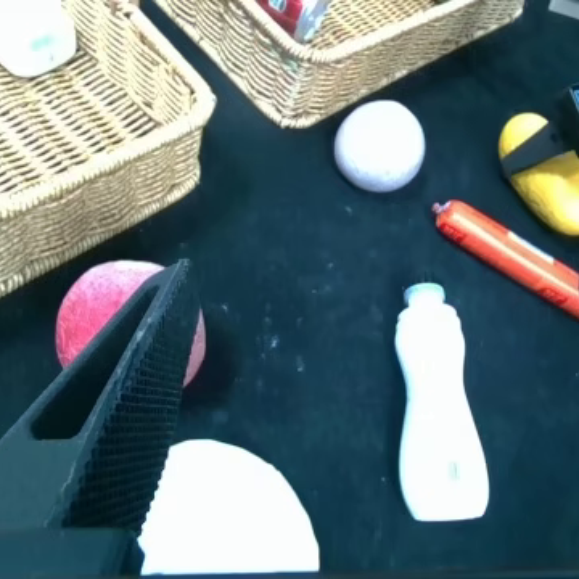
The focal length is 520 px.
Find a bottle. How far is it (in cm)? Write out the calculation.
Pixel: (438, 409)
Edge pixels: (422, 283), (448, 520)
Apparent size = sqrt((448 - 422)^2 + (520 - 283)^2) = 238 px
Real size ≈ 13.8 cm
Depth = focal length * real size / apparent size = 520 * 13.8 / 238 = 30.2 cm
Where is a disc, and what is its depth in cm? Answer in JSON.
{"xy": [229, 515], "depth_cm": 22.9}
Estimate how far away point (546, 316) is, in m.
0.389
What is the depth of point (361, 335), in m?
0.328
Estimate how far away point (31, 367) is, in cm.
26.0
